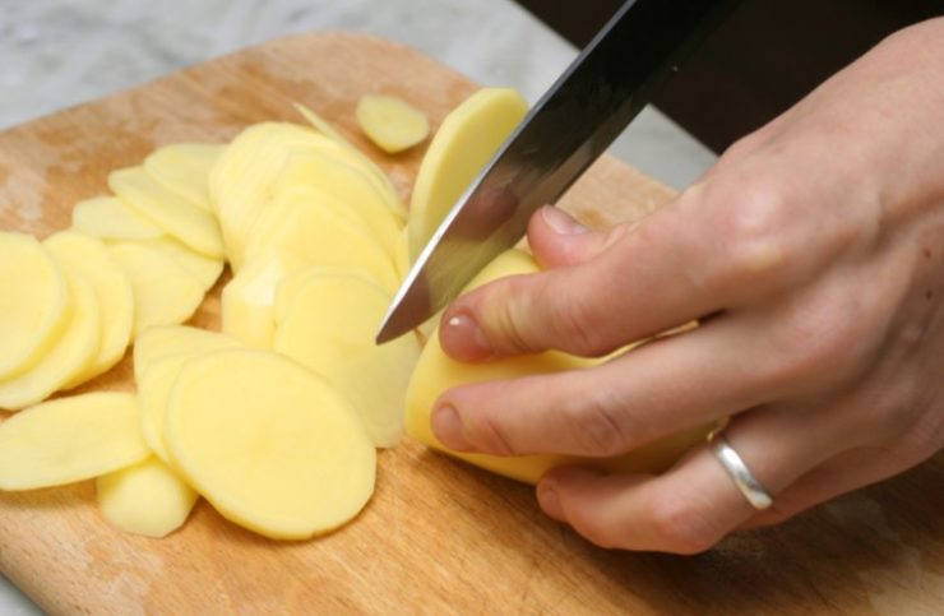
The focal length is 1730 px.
What's the depth of the silver ring in this frame? Report lengths in inches. A rough figure will do. Leave out the unit. -> 15
